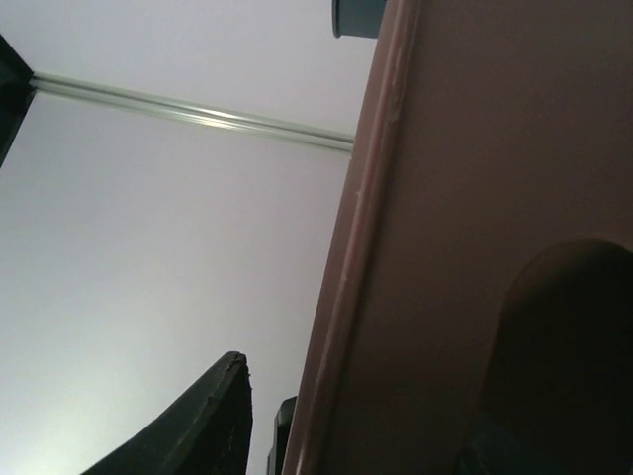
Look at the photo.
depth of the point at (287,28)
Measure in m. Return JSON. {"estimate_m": 0.551}
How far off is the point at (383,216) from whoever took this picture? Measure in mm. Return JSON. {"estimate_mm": 62}
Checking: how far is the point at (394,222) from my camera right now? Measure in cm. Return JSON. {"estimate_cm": 6.2}
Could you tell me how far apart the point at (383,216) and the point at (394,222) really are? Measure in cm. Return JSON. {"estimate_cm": 0.2}
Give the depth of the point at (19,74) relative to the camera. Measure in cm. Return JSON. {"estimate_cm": 206.3}
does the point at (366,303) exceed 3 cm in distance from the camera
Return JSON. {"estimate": true}
